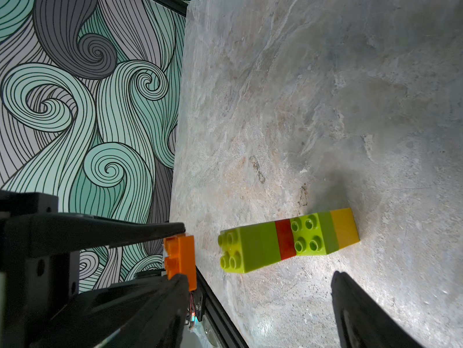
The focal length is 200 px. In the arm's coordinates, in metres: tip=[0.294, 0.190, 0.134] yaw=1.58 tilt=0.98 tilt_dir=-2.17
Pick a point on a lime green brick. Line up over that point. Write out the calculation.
Lime green brick: pixel (249, 245)
Going straight down, the gripper lands at: (370, 236)
Gap right in the picture ≈ -0.047 m
Gap up in the picture ≈ -0.001 m
Picture right, in the arm's axes = (cos(yaw), sin(yaw)) = (cos(1.58), sin(1.58)) = (-0.009, 1.000)
Picture up, in the arm's axes = (-sin(yaw), cos(yaw)) = (-1.000, -0.009)
Move = gap right × picture right + gap up × picture up = -0.047 × (-0.009, 1.000) + (-0.001) × (-1.000, -0.009) = (0.001, -0.047) m
Goal = tip + move = (0.294, 0.190) + (0.001, -0.047) = (0.295, 0.143) m
Length of the move = √(0.001² + (-0.047)²) = 0.047 m
Lined up to begin with (within 0.02 m)? 0.047 ≥ 0.02, so no
